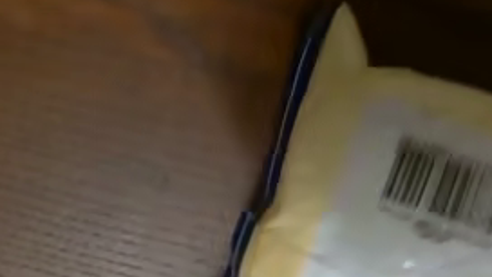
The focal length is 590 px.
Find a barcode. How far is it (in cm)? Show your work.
Location: (442, 183)
Edges: (437, 215), (457, 153)
Size in the image = sqrt((457 - 437)^2 + (215 - 153)^2) = 65 px
Physical size ≈ 1.5 cm
Distance from the camera = focal length * physical size / size in the image = 590 * 1.5 / 65 = 13.6 cm
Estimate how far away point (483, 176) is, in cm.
13.4
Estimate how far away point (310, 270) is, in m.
0.141
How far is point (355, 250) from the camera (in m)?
0.139
